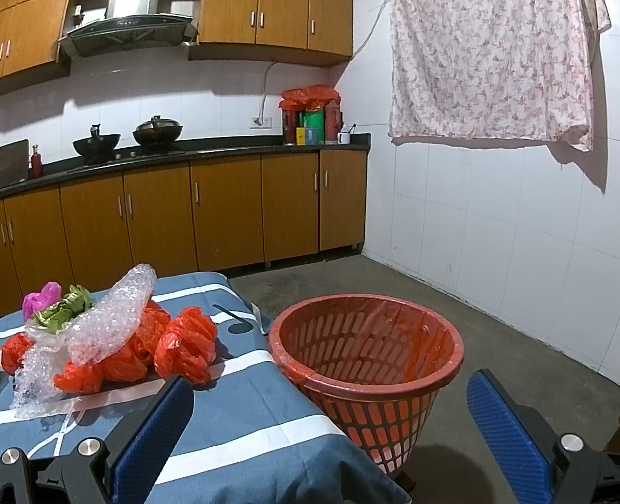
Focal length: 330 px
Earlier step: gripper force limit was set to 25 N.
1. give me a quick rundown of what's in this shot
A gripper faces a kitchen with wooden cabinets, a red plastic basket, and a blue striped cloth with crumpled plastic bags piled on it.
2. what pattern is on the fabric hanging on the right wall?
pinkish floral print
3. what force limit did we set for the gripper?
25 N
4. Say which is nearer to the lens: the orange basket located at <369, 356> or the point at <311, 152>.
the orange basket located at <369, 356>
5. So how far away from us is the floral sheet located at <492, 40> in this picture? I need it in cm.
approx. 112cm
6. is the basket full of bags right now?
no, it looks empty
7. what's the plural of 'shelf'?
shelves
